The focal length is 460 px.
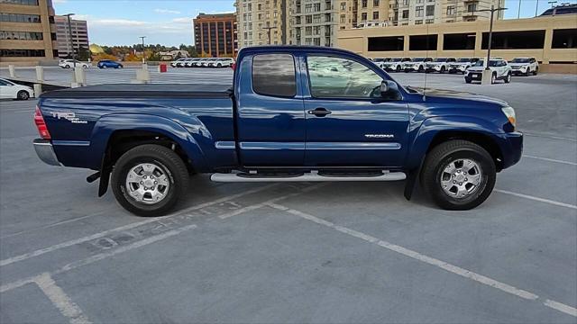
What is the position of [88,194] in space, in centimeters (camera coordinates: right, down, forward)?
(-267, 44, 617)

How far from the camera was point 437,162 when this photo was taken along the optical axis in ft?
17.3

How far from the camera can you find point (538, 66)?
54.2 m

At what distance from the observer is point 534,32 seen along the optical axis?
61844mm

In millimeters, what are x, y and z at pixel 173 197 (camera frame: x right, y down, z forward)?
(-1297, 402, 5199)

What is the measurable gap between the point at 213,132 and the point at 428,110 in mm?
2429

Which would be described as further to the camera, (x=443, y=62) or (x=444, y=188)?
(x=443, y=62)

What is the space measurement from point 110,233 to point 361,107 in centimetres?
302

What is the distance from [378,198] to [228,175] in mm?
1978

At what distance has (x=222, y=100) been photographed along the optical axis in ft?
16.5

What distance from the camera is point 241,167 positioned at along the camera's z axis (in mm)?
5320

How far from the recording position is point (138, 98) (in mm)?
5047

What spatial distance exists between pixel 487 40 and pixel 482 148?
68398 mm

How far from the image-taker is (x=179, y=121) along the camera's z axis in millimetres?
5012

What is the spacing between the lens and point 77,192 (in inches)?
248

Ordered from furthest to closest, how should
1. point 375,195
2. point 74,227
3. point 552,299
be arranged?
1. point 375,195
2. point 74,227
3. point 552,299

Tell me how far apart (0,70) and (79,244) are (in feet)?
205

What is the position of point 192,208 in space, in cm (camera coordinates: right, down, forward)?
(-116, 56, 558)

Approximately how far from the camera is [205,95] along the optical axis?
16.7 feet

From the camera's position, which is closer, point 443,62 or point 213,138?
point 213,138

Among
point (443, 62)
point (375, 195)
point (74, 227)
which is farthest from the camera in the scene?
point (443, 62)

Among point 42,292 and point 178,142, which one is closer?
point 42,292

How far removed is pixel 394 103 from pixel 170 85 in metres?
3.14
